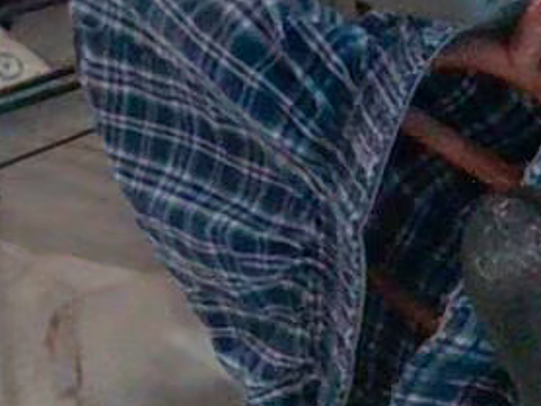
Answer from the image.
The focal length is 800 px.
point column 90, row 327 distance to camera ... 103.6 cm
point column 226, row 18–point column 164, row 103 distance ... 5.8 cm
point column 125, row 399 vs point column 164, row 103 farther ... Point column 125, row 399
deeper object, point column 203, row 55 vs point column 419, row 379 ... Point column 203, row 55
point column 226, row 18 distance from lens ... 26.7 cm
